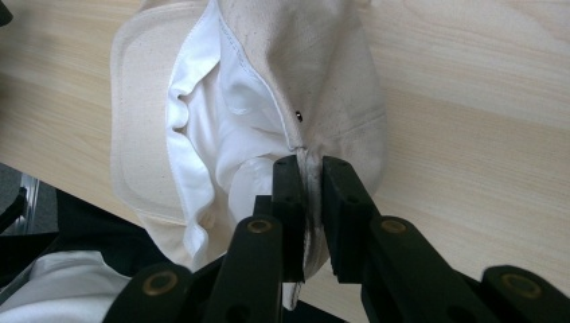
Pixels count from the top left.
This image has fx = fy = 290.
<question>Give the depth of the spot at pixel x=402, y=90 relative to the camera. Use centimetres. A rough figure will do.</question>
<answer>Approximately 21 centimetres.</answer>
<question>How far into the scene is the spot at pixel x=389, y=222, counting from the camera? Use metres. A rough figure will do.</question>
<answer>Roughly 0.08 metres from the viewpoint.</answer>
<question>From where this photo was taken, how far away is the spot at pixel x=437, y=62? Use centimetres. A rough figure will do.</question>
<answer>Approximately 20 centimetres.</answer>
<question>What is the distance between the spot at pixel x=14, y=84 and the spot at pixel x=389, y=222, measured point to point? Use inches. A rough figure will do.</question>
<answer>roughly 18 inches</answer>
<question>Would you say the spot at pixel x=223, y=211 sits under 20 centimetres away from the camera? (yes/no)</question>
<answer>No</answer>
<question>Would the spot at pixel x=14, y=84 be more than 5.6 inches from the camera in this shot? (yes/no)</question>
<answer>Yes</answer>
